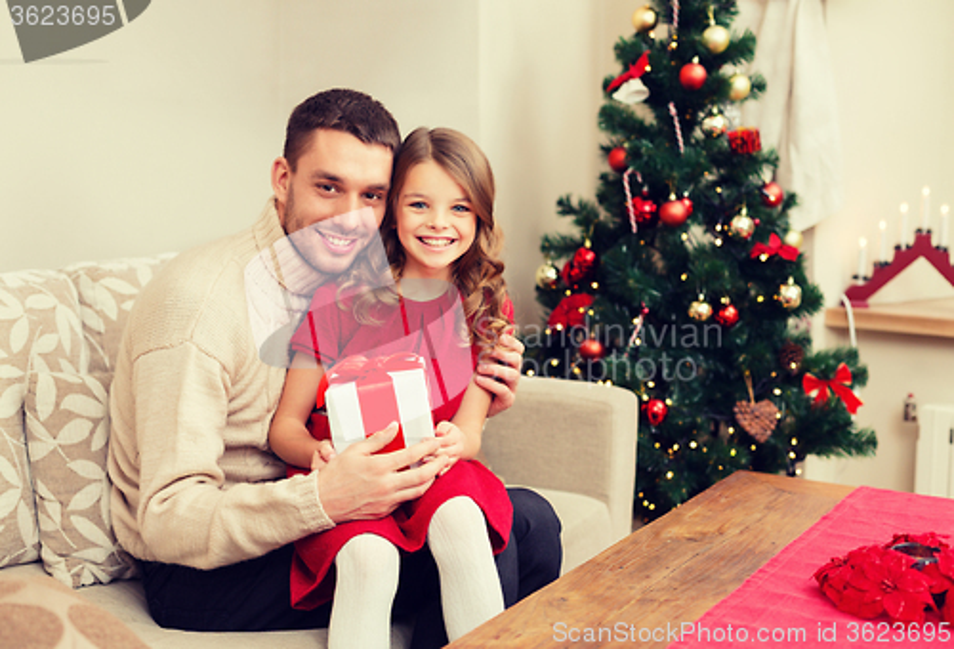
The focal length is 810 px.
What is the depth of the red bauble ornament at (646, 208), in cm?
225.8
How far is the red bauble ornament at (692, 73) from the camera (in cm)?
218.8
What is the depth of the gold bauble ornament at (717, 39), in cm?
216.8
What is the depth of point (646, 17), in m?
2.29
